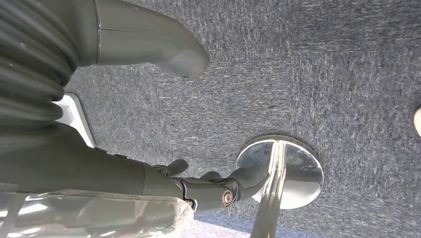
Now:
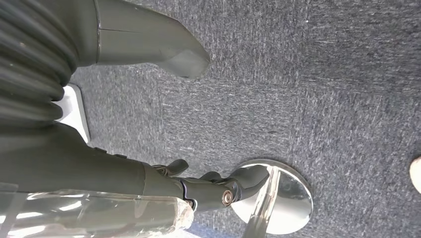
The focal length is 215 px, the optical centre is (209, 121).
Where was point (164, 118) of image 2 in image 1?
[164, 111]
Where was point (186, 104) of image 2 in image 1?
[184, 94]
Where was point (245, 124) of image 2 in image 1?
[244, 103]
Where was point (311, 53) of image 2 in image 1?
[298, 19]
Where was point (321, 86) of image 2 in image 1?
[313, 51]
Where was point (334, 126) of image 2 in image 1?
[333, 89]
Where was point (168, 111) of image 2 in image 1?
[167, 103]
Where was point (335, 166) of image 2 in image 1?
[339, 131]
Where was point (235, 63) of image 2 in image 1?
[225, 43]
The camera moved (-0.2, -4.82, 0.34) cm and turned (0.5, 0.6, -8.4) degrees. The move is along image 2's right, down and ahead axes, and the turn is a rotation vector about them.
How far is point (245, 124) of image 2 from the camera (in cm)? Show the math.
Same point in image 1: (244, 103)
Lens distortion: small
Without the rotation = (244, 103) rotated by (-0.5, -0.6, 8.4) degrees = (244, 110)
Parallax in y = 110 − 124 = -14 px
Pixels from centre = 110 − 121 = -11 px
Depth = (focal length × move down − pixels from centre × move ahead) / parallax = (215 × (-4.82) − (-11) × 0.34) / (-14) = (-1036.3 − (-3.74)) / (-14) = -1032.56 / (-14) = 73.8 cm
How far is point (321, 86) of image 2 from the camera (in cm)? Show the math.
Same point in image 1: (313, 51)
Lens distortion: small
Without the rotation = (313, 51) rotated by (-0.5, -0.6, 8.4) degrees = (319, 69)
Parallax in y = 69 − 86 = -17 px
Pixels from centre = 69 − 121 = -52 px
Depth = (focal length × move down − pixels from centre × move ahead) / parallax = (215 × (-4.82) − (-52) × 0.34) / (-17) = (-1036.3 − (-17.68)) / (-17) = -1018.62 / (-17) = 59.9 cm
